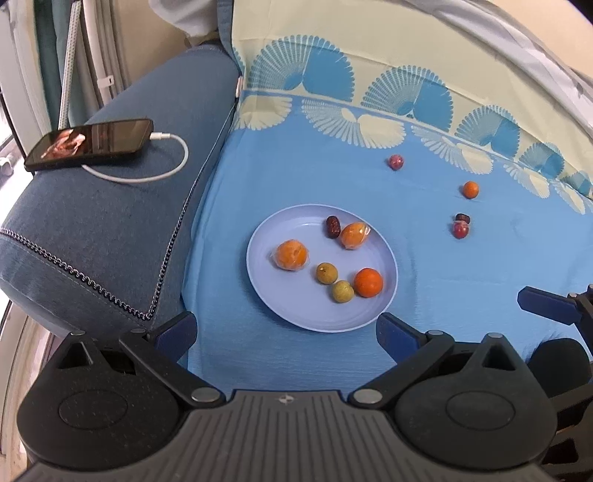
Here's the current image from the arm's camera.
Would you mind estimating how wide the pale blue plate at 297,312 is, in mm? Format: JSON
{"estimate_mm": 194}

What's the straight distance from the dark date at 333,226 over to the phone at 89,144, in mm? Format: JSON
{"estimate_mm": 331}

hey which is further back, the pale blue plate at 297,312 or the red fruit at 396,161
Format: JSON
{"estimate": "red fruit"}

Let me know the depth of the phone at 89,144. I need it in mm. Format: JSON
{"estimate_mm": 224}

